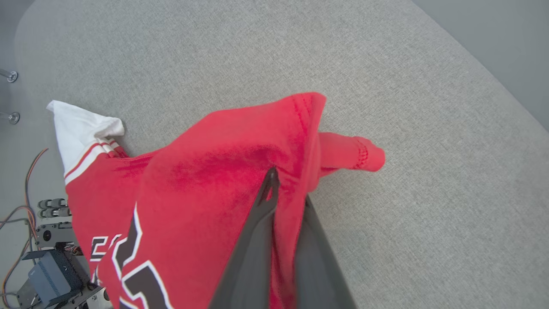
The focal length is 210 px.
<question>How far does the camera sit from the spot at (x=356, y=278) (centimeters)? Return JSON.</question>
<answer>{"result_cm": 18.8}</answer>
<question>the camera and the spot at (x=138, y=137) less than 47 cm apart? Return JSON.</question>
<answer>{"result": true}</answer>
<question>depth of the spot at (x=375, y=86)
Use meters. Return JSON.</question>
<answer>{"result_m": 0.217}</answer>
